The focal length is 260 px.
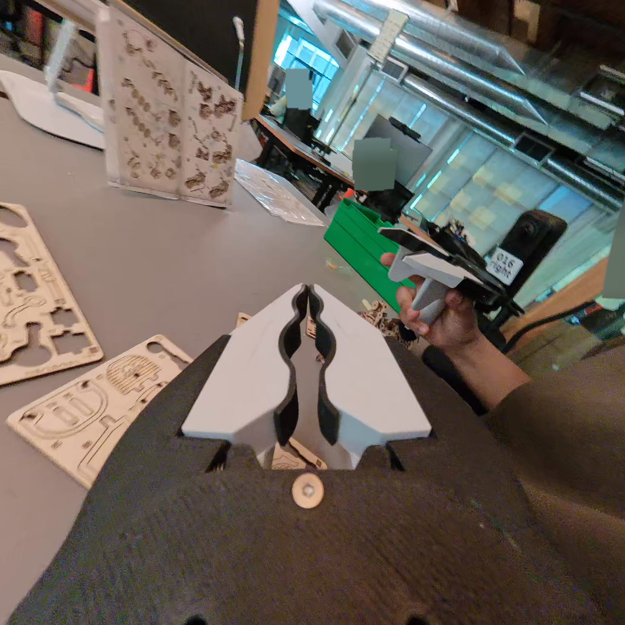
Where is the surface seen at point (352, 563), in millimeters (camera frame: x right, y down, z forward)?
(6, 40, 42)

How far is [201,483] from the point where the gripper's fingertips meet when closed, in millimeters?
114

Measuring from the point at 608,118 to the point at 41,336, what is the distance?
17.429ft

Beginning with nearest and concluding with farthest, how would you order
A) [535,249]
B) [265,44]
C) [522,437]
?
[522,437]
[535,249]
[265,44]

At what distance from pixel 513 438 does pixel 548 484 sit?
0.048m

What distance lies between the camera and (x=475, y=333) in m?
0.323

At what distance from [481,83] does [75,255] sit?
5969mm

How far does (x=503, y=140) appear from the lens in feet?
16.146

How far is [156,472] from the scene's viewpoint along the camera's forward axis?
0.185 ft

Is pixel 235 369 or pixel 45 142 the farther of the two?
pixel 45 142

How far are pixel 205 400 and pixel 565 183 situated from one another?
266.54 inches

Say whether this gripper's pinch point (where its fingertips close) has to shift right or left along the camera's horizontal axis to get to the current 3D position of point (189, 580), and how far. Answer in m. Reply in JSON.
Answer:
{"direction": "left", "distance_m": 0.019}

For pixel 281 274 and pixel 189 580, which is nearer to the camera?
pixel 189 580

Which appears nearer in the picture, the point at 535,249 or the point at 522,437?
the point at 522,437

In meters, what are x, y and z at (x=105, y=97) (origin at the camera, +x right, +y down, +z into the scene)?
(-0.220, -0.228, 0.278)

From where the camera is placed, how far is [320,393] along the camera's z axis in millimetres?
76

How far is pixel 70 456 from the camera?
0.422 ft

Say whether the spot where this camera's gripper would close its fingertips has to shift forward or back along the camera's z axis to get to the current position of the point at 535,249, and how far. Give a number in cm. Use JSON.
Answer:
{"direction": "forward", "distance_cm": 12.6}

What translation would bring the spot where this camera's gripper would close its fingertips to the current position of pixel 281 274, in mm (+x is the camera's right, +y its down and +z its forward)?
(-46, -43, 240)

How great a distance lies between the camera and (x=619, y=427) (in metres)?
0.183

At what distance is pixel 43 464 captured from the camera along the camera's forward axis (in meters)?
0.123

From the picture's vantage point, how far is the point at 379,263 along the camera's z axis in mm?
559

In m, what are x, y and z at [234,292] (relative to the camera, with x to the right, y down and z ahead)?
(-0.089, -0.023, 0.299)

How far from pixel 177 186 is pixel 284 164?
13.432 ft

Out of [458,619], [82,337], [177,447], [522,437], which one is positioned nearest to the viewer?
[458,619]

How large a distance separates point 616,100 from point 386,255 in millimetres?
4873

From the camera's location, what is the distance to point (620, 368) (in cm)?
21.9
